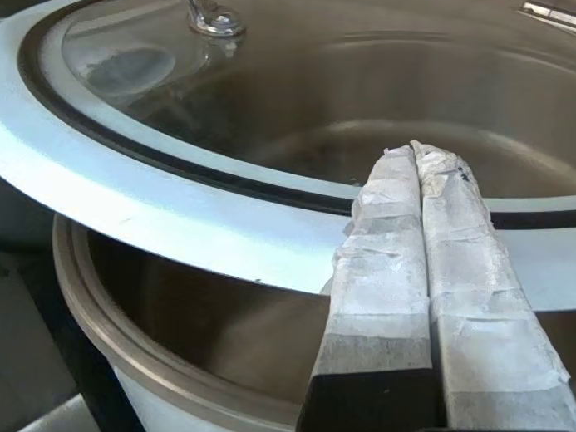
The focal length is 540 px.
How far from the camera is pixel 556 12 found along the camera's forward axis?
0.356 metres

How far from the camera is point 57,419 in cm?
30.8

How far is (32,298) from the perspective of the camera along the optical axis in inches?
15.24

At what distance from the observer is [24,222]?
0.462 meters

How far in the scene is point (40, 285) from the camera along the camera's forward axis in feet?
1.303

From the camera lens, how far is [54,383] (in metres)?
0.328

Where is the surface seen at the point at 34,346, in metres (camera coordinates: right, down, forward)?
(-0.150, 0.078, 0.352)

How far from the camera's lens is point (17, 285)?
400 millimetres

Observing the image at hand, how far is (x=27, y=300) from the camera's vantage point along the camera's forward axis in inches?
15.20

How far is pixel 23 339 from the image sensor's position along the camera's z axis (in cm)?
35.9
